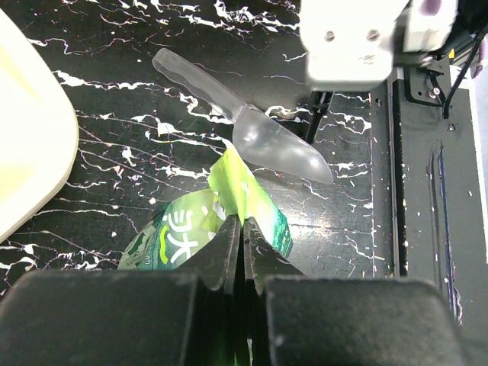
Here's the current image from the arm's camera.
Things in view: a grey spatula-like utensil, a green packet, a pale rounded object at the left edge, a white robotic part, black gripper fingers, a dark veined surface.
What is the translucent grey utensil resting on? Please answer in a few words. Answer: The dark tabletop
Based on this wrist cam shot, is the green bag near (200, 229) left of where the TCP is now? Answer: Yes.
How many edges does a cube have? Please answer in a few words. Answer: Twelve edges
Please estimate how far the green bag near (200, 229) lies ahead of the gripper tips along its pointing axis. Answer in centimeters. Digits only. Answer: 1.3
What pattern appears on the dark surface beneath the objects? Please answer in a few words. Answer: White marble-like veining
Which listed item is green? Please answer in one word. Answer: Packet
